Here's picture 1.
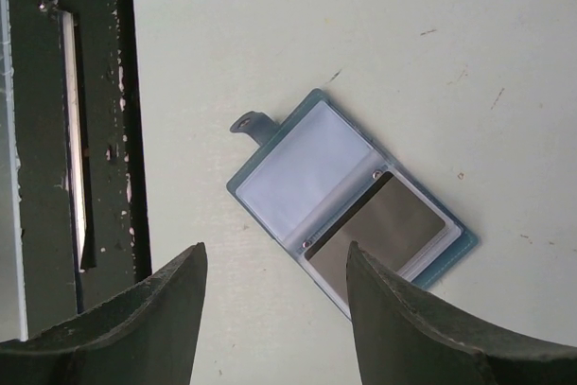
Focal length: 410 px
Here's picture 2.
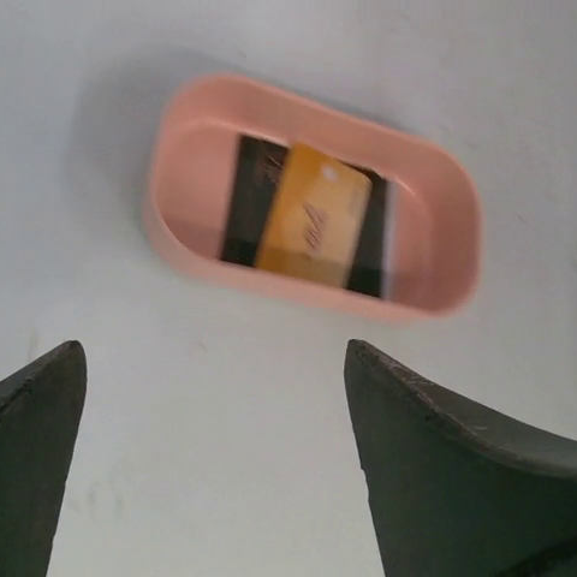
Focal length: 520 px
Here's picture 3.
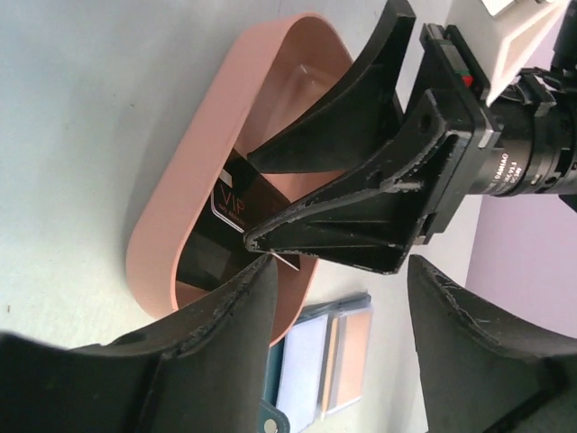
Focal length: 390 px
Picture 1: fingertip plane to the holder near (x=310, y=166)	0.131 m
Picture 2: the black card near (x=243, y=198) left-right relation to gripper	Right
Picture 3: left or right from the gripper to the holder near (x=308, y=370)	Left
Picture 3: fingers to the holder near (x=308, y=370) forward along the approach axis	0.024 m
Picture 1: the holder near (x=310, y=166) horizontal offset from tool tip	0.025 m to the right
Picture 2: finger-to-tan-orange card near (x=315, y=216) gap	0.171 m
